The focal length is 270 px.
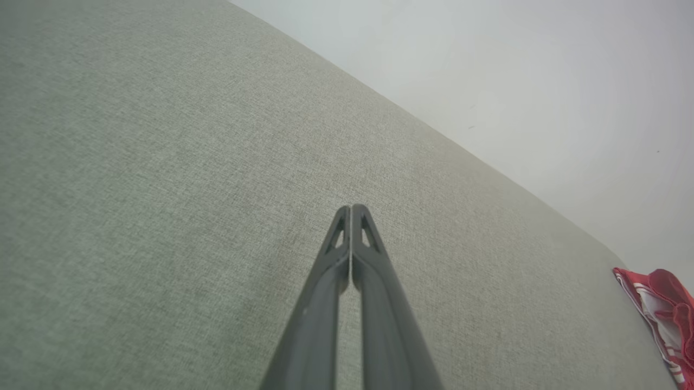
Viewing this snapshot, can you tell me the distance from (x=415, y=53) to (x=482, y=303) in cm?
49.4

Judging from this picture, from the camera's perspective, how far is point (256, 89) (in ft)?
0.78

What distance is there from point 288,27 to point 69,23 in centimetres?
40.1

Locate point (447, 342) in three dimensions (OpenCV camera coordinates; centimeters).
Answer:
(6.8, 9.3, 17.8)

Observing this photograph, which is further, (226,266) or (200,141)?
(200,141)

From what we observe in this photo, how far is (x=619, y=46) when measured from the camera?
0.45 m

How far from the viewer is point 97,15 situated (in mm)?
211

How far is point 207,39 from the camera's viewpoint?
259mm

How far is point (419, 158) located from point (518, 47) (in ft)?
1.28

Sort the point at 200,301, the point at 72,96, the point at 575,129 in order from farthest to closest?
the point at 575,129
the point at 72,96
the point at 200,301

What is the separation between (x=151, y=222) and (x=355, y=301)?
0.404ft

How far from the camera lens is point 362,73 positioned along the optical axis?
1.827 ft

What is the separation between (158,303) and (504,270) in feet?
0.91

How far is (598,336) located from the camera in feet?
0.90

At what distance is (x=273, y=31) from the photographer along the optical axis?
366 millimetres

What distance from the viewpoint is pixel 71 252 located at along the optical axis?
11.2 cm

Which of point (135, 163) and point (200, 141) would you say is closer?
point (135, 163)

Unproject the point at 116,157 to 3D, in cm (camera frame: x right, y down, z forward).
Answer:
(-13.2, -2.8, 14.5)

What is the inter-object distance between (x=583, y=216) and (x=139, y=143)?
0.94 metres

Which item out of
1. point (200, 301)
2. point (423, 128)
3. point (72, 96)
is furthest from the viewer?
point (423, 128)

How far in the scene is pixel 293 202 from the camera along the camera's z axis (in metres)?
0.18

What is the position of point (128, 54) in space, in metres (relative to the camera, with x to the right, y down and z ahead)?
(-0.171, -0.119, 0.195)
